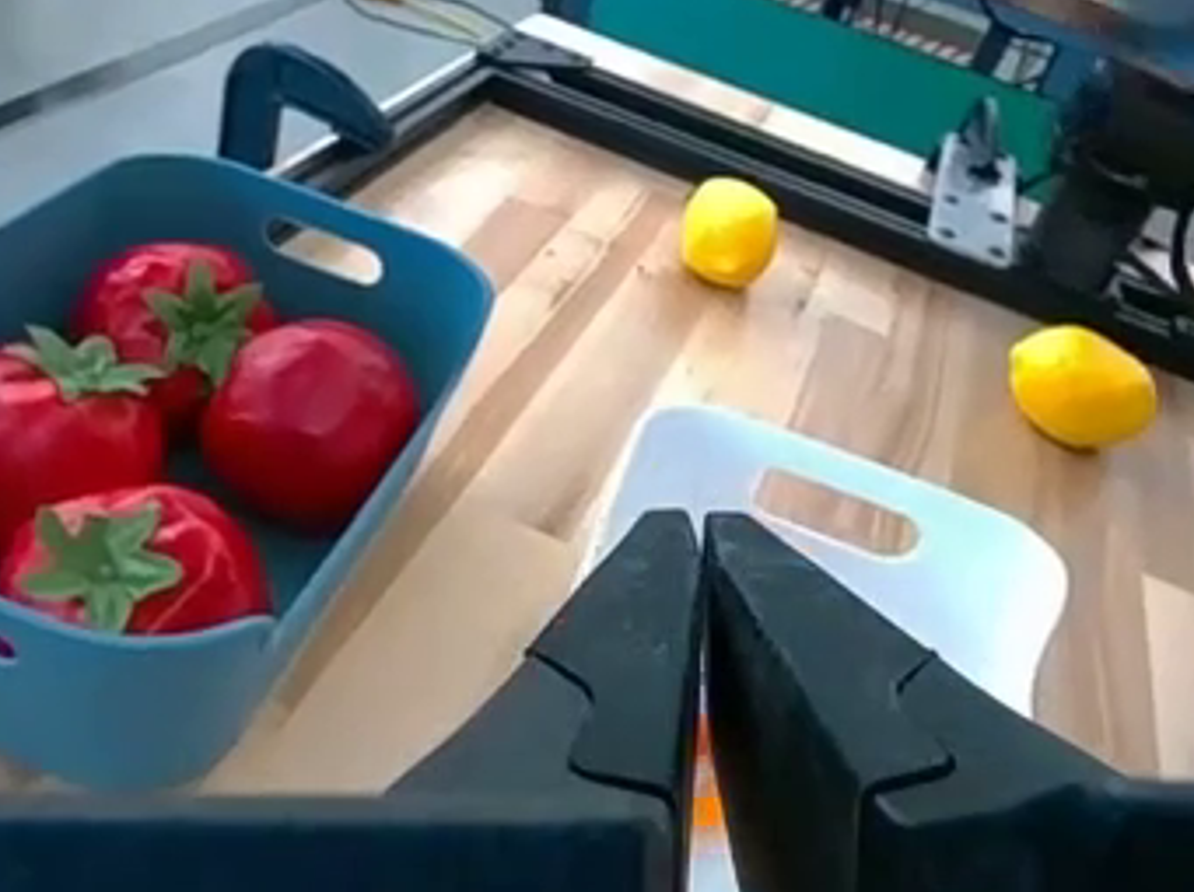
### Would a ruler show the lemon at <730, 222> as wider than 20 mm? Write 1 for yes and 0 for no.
1

